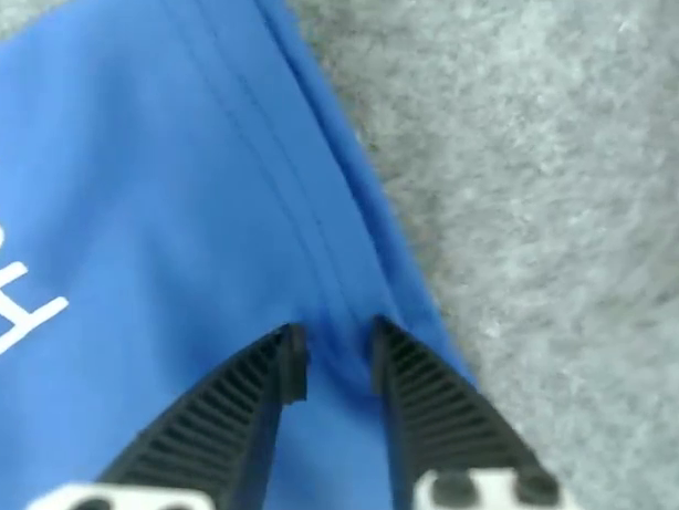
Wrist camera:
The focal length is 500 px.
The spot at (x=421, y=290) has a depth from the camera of 127 mm.
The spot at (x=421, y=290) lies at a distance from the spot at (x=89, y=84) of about 89 mm.
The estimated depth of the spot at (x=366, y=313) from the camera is 123 mm.
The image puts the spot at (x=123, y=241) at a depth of 113 mm.
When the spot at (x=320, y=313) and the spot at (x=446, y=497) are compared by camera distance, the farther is the spot at (x=320, y=313).
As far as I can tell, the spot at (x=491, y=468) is 80 mm from the camera.
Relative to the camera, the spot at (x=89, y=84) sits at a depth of 106 mm.
